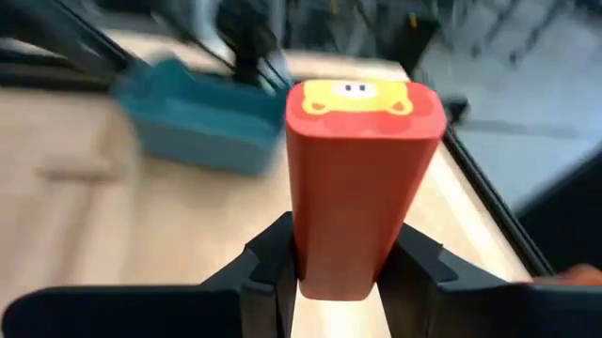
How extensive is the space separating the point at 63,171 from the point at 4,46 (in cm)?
25.1

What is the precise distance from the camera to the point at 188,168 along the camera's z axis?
1.305ft

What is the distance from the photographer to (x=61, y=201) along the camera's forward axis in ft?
1.077

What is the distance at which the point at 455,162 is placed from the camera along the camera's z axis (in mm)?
540

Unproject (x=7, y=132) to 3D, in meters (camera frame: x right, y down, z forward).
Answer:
(-0.362, -0.046, 0.370)

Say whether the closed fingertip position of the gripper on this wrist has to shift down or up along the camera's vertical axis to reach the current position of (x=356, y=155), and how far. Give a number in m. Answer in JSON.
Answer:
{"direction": "up", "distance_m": 0.021}

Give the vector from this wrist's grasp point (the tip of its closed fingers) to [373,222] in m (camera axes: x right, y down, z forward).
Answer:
(0.005, -0.007, -0.042)

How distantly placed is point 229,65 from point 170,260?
11.74 inches

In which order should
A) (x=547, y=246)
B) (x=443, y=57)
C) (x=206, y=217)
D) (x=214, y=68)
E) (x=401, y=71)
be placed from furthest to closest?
(x=443, y=57), (x=547, y=246), (x=401, y=71), (x=214, y=68), (x=206, y=217)

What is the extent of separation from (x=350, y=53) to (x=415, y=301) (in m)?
2.579

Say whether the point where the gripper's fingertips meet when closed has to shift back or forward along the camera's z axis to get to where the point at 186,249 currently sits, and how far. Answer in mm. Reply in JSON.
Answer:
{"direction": "forward", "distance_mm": 217}

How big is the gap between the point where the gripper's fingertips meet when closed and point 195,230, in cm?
27.2

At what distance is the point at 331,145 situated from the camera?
0.170ft

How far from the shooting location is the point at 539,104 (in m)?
2.833

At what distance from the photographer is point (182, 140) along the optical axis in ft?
1.173

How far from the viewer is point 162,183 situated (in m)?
0.373

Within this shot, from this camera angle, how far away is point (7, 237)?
29.3cm

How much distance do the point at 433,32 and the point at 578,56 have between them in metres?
3.145

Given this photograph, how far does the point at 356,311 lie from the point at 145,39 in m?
0.589

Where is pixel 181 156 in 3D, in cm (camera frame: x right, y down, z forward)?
(-15.4, -1.8, 38.7)

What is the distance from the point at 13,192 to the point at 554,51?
5169 mm

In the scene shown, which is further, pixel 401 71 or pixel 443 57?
pixel 443 57

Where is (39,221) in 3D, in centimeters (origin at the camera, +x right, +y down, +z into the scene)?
(-27.1, 5.3, 31.0)

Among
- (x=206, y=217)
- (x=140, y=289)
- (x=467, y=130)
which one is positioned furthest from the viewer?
(x=467, y=130)

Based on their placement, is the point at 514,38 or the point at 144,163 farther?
the point at 514,38

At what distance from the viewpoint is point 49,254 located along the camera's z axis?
0.291m

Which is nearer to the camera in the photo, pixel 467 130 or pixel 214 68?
pixel 214 68
